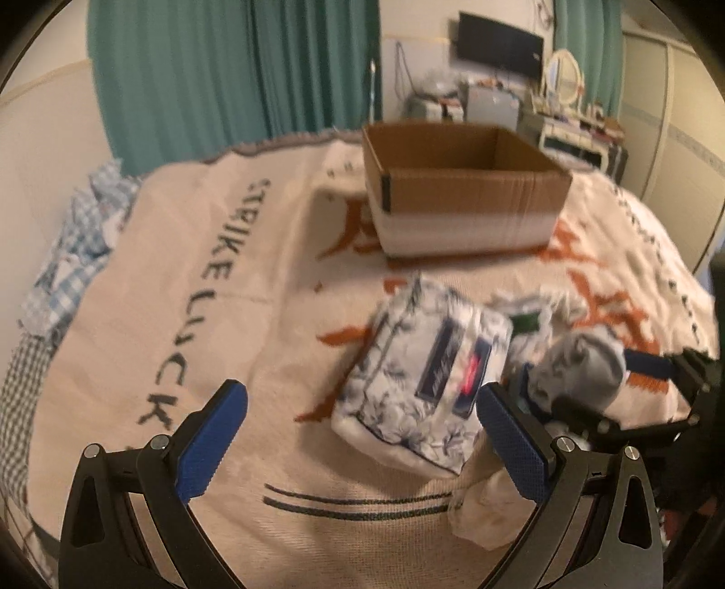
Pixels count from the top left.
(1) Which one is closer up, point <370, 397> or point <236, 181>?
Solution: point <370, 397>
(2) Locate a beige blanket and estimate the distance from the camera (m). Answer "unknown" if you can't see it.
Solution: <189, 272>, 0.316 m
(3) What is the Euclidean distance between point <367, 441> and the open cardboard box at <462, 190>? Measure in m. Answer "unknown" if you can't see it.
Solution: 0.208
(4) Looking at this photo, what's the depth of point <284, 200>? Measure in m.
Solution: 0.390
